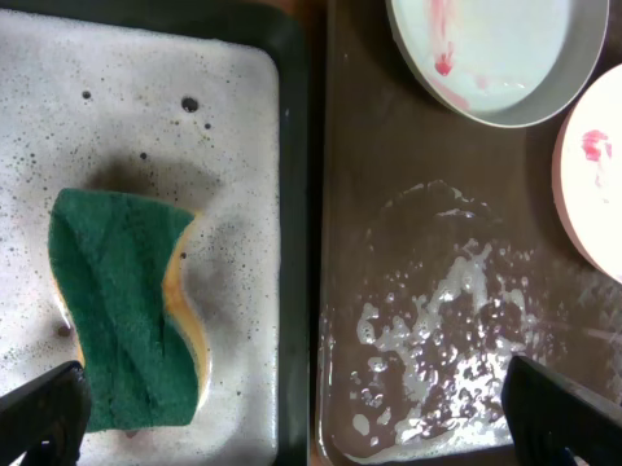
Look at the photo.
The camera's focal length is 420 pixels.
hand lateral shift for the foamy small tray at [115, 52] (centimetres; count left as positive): +10.3
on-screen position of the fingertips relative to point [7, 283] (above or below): below
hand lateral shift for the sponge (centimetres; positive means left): +8.2
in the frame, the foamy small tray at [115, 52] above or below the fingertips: above
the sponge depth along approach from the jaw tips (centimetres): 9.6
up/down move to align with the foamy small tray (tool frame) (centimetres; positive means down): -6.1
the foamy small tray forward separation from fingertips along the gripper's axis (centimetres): 18.3
